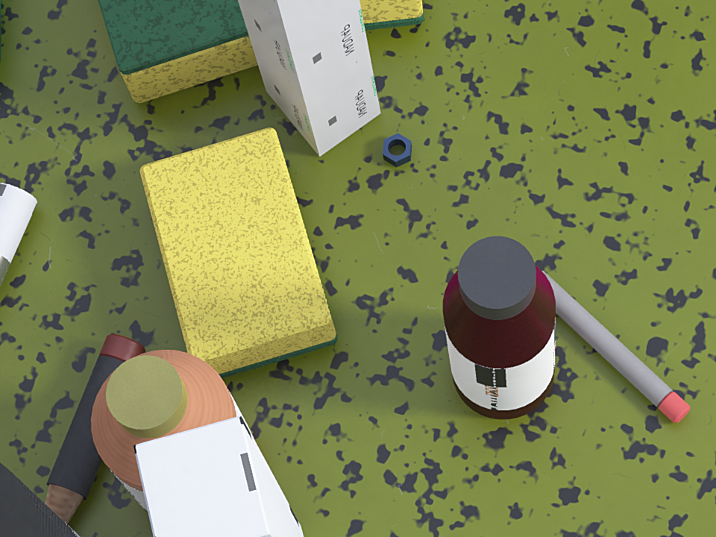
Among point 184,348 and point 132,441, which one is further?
point 184,348

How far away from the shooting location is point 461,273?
72.6cm

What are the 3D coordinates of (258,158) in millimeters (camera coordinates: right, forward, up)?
(-45, 855, 50)

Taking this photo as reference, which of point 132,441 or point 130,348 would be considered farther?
point 130,348

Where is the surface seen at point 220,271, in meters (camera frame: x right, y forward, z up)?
(-0.061, 0.837, -0.001)

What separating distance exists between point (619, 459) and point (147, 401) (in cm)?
22.0

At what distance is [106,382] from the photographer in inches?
30.26

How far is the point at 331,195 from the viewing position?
880 mm

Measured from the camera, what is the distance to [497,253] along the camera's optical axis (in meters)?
0.727

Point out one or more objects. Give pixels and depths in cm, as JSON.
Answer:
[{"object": "marker", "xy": [78, 439], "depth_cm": 83.0}, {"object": "bottle", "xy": [500, 329], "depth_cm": 73.9}]

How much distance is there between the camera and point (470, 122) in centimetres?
88.7

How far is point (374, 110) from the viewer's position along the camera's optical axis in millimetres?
884

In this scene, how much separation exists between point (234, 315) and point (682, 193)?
0.214 metres

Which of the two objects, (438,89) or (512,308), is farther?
(438,89)

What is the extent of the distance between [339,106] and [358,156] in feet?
0.121

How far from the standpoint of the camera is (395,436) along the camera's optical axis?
83.6cm

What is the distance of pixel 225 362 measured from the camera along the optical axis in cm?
83.5

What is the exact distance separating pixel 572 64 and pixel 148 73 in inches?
7.89
